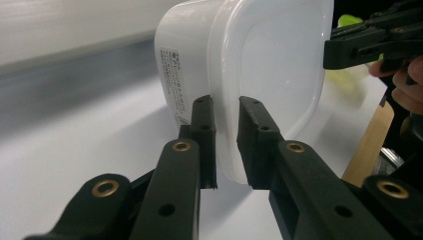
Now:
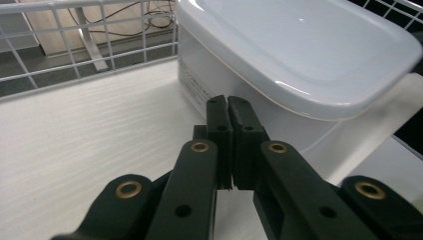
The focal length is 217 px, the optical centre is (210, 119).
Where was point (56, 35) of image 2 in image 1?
out of view
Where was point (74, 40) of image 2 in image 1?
out of view
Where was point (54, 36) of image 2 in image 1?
out of view
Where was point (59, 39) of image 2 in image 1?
out of view
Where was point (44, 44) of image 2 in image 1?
out of view
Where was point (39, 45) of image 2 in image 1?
out of view
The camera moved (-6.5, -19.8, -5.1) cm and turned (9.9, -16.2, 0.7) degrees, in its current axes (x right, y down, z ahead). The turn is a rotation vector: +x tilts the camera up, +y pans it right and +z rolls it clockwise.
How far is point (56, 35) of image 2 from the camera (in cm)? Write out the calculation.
In image 1: out of view, so can't triangulate
Depth ≈ 143.7 cm
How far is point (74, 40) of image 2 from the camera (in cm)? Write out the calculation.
In image 1: out of view, so can't triangulate
Depth ≈ 141.3 cm
